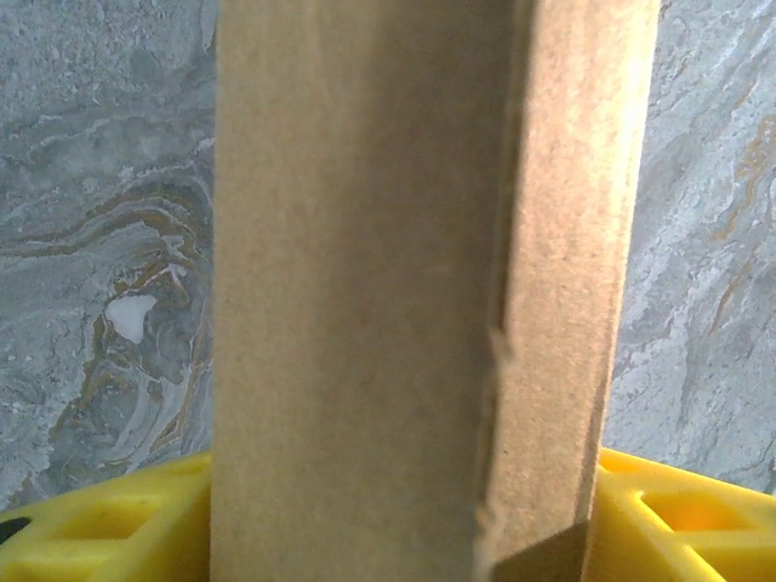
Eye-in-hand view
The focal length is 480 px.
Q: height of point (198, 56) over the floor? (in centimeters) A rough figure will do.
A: Its height is 0 cm.
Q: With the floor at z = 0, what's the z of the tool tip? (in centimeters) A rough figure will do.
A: The tips are 11 cm up.
